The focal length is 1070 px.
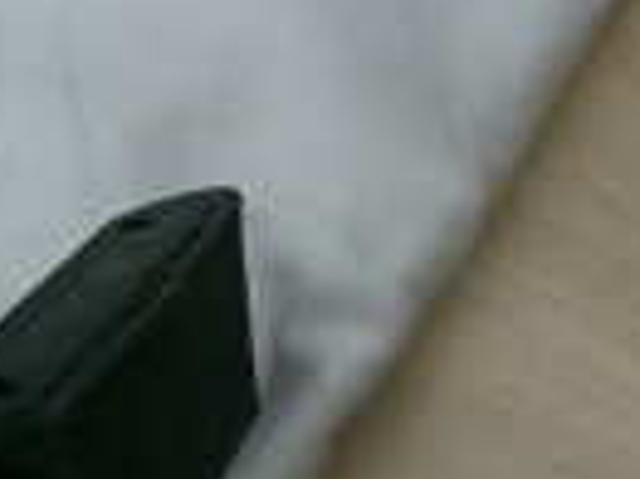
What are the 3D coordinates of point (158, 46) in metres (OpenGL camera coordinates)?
(-0.018, 0.022, -0.127)

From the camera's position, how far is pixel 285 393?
10.7 cm

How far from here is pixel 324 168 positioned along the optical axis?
0.382 feet

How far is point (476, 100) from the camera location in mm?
116

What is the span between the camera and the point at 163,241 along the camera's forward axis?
8.4 centimetres

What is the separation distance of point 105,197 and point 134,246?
29mm

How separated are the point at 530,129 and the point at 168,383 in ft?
0.183

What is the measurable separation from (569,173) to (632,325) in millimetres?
20

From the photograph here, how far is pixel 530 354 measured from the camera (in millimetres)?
116

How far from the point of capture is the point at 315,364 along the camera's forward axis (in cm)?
10.8

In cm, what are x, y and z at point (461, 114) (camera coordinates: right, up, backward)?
(1.6, 1.4, -11.5)

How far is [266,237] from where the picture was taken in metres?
0.115

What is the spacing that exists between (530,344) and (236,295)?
0.040 m

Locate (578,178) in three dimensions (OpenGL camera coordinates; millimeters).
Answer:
(31, 7, -124)

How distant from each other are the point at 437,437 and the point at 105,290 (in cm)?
4.8

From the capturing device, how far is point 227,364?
0.289ft

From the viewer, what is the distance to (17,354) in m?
0.071
